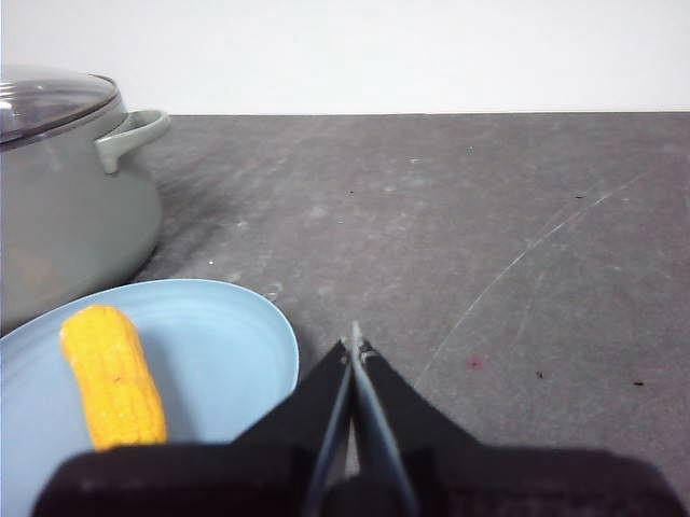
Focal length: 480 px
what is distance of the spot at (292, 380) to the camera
Close to 267 mm.
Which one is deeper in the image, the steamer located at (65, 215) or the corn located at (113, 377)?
The steamer, by depth.
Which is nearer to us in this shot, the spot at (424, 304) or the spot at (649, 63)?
Closer: the spot at (424, 304)
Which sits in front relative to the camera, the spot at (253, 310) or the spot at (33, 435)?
The spot at (33, 435) is in front.
